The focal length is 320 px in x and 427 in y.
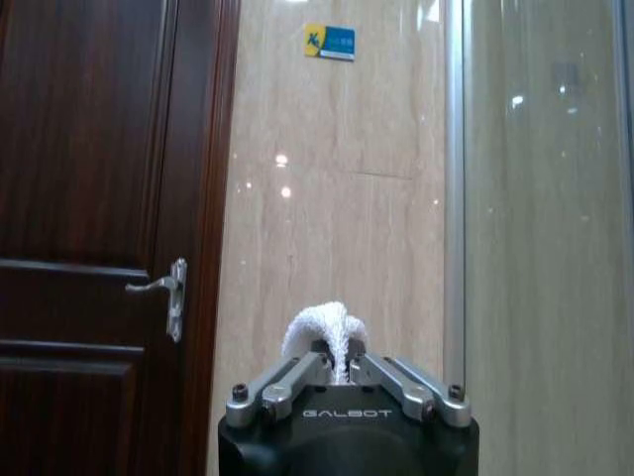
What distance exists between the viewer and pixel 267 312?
0.676m

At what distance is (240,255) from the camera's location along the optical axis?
0.684 metres

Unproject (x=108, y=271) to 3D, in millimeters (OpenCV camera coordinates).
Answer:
(-501, 46, 747)

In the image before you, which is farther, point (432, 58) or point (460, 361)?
point (432, 58)

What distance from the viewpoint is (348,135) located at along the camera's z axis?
0.733 m

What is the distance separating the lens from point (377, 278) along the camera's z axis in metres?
0.705

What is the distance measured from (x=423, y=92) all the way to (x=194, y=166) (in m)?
0.572

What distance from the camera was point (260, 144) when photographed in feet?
2.335

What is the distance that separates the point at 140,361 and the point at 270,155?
1.529 feet

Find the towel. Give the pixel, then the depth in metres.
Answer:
(327, 330), 0.198 metres

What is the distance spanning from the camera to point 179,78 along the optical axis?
80.9 cm

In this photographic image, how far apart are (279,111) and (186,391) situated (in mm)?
484

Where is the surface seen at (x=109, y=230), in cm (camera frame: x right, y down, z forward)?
(-50.5, -2.6, 75.6)

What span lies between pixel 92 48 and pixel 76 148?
0.645 ft

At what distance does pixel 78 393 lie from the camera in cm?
71.6

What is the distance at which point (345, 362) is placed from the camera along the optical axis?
184 millimetres

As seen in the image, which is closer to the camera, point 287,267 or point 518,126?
point 287,267
